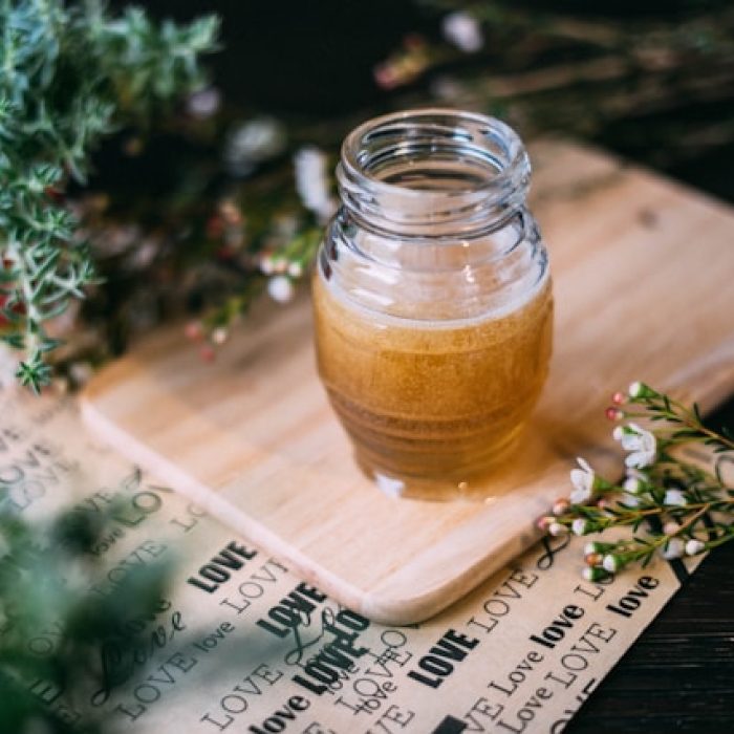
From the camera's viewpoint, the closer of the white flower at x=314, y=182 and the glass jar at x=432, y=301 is the glass jar.
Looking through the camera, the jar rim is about 19.5 in away.
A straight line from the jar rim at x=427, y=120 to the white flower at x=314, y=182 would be 2.9 in long.
